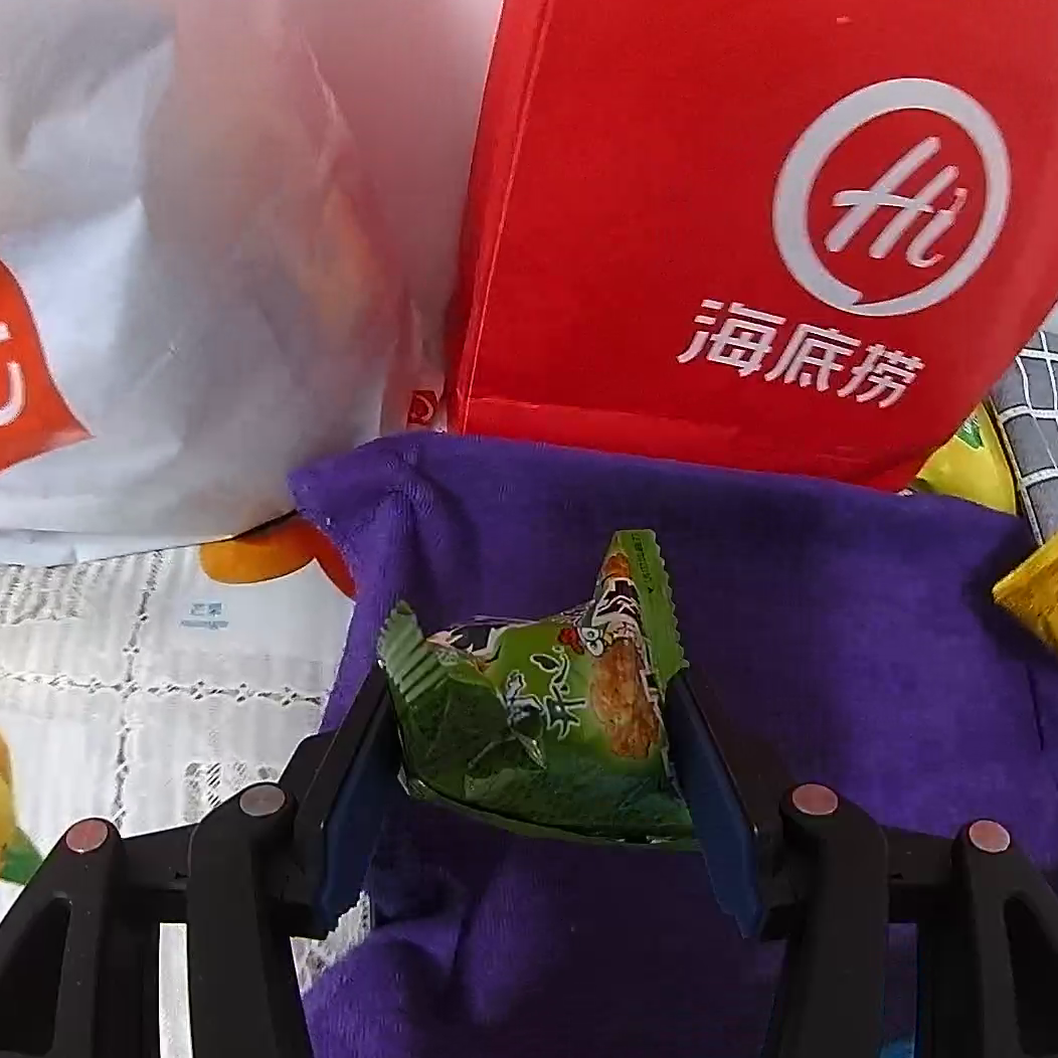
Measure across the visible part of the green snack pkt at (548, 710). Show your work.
True size ≈ 4.7 cm
Edges: (401, 737), (666, 689)
Size in pixels = √((666 - 401)² + (737 - 689)²) = 269 px
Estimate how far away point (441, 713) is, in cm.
9.6
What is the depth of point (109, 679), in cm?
16.0
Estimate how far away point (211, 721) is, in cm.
16.3
